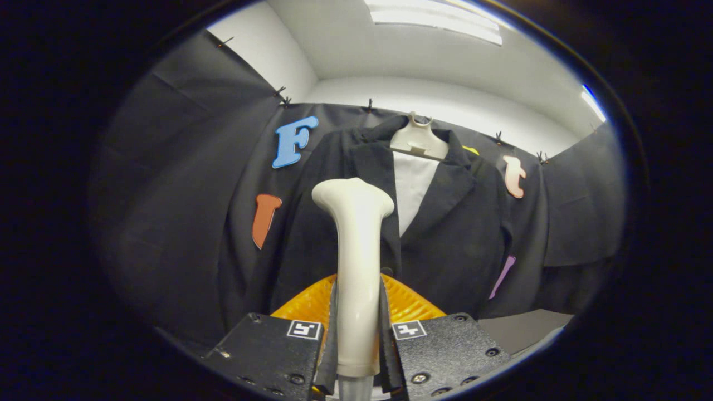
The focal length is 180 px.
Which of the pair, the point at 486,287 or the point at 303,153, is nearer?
the point at 486,287

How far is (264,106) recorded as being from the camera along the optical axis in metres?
0.772

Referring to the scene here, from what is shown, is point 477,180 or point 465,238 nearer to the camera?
point 465,238

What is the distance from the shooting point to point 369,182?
0.272 meters

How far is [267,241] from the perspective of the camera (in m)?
0.255

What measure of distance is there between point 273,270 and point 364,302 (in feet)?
0.670

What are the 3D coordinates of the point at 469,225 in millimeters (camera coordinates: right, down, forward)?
(168, 39, 240)

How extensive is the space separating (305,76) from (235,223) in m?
1.906

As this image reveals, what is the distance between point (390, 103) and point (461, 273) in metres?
1.562

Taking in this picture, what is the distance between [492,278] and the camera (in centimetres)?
21.2

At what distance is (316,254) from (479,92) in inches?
83.18

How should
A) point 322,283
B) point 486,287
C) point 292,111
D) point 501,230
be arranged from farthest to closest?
1. point 292,111
2. point 501,230
3. point 486,287
4. point 322,283

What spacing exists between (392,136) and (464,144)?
743mm

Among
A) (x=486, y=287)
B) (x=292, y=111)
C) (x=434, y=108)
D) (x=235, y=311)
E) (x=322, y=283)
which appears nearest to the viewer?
(x=322, y=283)

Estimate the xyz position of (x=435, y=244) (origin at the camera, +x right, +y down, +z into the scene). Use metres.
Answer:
(0.104, 0.066, 0.232)

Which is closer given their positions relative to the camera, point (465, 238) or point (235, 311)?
point (465, 238)

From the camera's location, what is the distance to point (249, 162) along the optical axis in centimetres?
76.3

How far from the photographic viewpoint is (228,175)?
2.129ft

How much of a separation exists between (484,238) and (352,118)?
3.184 feet

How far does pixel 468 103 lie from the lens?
114.2cm

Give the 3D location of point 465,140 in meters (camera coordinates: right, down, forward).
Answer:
(0.594, -0.410, 0.834)

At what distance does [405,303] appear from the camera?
0.090 m

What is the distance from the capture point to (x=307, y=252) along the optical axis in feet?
0.793
